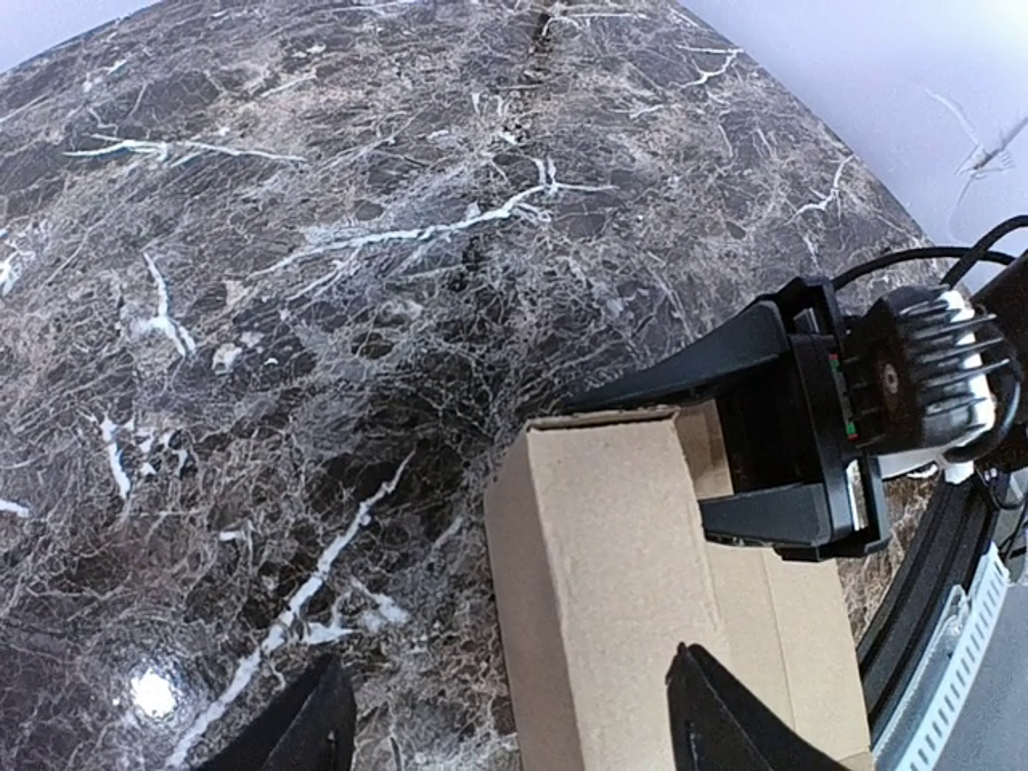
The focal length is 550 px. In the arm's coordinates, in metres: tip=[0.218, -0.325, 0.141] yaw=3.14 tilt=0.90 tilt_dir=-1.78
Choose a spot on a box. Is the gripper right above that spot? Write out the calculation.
Box: pixel (607, 574)
Spot straight below the gripper: (432, 657)
Error right in the image ≈ 0.037 m
Error up in the image ≈ 0.025 m
Image right, in the arm's axes = (cos(yaw), sin(yaw)) = (cos(3.14), sin(3.14)) = (-1.000, 0.002)
Image up, in the arm's axes = (-sin(yaw), cos(yaw)) = (-0.002, -1.000)
Move = error right * image right + error up * image up = 0.037 * (-1.000, 0.002) + 0.025 * (-0.002, -1.000) = (-0.037, -0.025) m
Target = tip + move = (0.218, -0.325) + (-0.037, -0.025) = (0.181, -0.350) m
Length of the move = sqrt((-0.037)^2 + (-0.025)^2) = 0.045 m
Lined up (within 0.02 m)? 0.045 >= 0.02, so no
